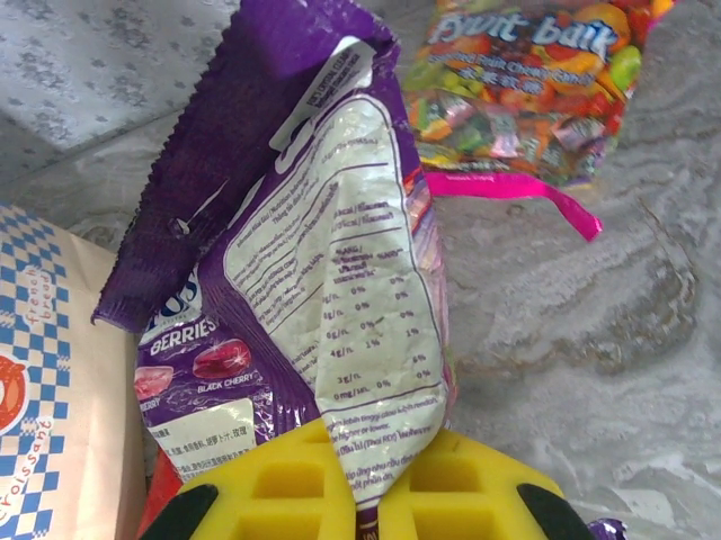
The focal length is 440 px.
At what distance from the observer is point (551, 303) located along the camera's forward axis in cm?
34.8

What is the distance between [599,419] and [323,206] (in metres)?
0.319

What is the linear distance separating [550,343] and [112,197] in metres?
0.505

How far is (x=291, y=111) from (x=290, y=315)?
0.040 m

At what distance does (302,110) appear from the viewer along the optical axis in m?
0.079

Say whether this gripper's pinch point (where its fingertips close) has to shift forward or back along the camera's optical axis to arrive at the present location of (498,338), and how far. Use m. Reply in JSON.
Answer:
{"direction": "forward", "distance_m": 0.257}

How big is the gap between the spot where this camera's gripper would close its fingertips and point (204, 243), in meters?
0.059

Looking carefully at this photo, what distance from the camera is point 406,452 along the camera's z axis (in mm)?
64

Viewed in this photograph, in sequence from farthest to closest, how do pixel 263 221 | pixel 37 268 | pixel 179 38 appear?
pixel 179 38, pixel 37 268, pixel 263 221

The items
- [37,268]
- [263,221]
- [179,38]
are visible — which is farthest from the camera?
[179,38]

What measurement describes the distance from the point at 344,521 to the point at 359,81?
65 millimetres

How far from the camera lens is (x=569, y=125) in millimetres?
351

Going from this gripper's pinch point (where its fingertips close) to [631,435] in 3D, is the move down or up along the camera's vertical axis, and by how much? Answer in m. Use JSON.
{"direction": "down", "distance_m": 0.080}

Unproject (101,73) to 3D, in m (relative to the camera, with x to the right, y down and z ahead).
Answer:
(-0.299, -0.227, 0.500)

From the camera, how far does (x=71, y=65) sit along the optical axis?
0.484 meters

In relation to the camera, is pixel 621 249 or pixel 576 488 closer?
pixel 576 488

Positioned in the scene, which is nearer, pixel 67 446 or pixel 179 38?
pixel 67 446

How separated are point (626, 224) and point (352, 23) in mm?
356

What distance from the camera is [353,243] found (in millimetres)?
67

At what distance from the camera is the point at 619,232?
13.82 inches

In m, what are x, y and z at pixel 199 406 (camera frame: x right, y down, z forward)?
(-0.042, 0.035, 0.114)

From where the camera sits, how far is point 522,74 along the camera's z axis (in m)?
0.364

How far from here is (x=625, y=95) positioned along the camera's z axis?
0.358 m

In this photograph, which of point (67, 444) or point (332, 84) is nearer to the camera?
point (332, 84)

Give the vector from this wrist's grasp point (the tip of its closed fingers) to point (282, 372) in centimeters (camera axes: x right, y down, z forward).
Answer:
(-2.0, -1.1, 1.2)

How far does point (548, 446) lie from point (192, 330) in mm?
289

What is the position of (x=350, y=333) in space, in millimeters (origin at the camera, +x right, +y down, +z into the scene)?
(-2, 9, 66)
